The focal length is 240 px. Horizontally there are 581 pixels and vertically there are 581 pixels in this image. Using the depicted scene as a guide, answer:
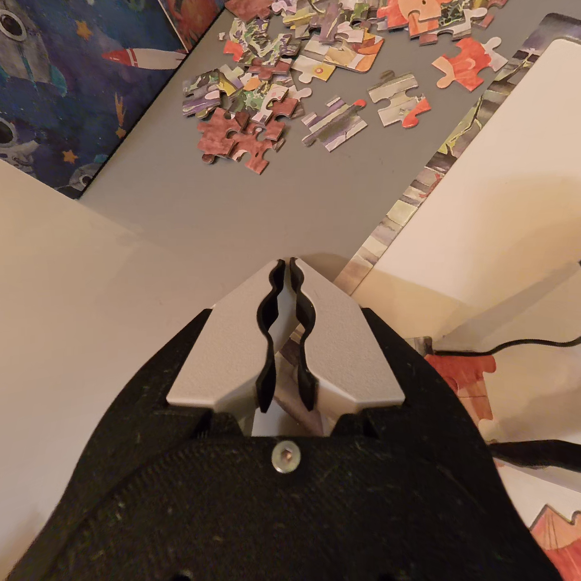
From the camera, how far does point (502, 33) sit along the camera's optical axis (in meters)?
0.163

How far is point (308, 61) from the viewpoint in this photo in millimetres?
181

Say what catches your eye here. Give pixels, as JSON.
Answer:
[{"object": "black cable", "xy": [503, 346]}]

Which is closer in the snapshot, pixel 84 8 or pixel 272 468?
pixel 272 468

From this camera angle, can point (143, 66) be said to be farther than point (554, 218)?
Yes

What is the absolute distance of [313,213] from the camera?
0.157m

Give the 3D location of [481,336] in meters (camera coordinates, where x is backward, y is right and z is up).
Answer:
(-0.129, 0.101, -0.024)

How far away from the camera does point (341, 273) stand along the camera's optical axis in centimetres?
14.7

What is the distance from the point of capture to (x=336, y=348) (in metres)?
0.080

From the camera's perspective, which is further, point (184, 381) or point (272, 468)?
point (184, 381)

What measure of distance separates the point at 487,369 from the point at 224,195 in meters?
0.188

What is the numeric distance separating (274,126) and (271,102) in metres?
0.020

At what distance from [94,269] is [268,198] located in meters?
0.134

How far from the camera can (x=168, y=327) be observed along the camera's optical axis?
0.156m

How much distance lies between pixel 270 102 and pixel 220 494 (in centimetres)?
21.3

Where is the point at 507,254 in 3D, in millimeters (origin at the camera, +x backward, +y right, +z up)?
(-135, 120, 20)

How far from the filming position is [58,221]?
187mm

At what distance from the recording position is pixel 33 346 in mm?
168
